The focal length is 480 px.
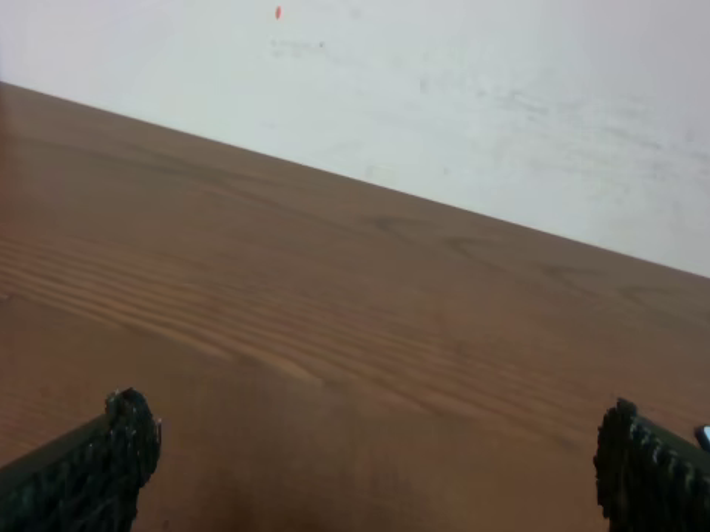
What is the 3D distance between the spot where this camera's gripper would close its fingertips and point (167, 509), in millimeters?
192

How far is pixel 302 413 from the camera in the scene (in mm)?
302

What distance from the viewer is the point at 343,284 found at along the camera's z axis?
426mm

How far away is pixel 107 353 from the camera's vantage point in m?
0.310

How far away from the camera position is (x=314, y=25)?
1.779 feet

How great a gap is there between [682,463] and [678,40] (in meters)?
0.570

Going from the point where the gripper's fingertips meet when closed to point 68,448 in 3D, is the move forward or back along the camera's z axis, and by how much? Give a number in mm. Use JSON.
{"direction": "back", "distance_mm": 18}

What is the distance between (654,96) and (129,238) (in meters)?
0.558

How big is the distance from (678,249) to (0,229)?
72.7 cm

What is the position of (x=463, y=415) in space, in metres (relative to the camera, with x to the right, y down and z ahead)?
(0.075, 0.103, 0.326)

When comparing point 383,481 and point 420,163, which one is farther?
point 420,163

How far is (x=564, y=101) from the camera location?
532mm

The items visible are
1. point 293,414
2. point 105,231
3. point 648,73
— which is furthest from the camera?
point 648,73

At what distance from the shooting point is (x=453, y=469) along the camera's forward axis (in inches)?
11.40

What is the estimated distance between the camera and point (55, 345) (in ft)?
1.014

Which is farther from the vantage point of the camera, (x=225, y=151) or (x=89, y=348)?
(x=225, y=151)

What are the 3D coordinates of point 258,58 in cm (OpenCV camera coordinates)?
(-11.4, -24.5, 57.1)

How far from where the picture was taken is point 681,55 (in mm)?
491

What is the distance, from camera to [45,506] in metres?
0.072

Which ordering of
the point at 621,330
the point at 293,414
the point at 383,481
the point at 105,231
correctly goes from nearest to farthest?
the point at 383,481
the point at 293,414
the point at 105,231
the point at 621,330

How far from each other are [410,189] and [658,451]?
0.557 metres

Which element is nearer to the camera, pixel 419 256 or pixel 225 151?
pixel 419 256

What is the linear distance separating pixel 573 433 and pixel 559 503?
0.207 feet

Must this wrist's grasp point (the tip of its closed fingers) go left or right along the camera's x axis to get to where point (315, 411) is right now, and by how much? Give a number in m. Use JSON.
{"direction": "left", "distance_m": 0.028}

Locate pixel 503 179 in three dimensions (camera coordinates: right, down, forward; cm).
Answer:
(18.5, -10.7, 58.9)

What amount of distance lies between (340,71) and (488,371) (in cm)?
38.3

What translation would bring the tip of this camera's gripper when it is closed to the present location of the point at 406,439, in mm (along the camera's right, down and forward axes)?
(29, 76, 206)
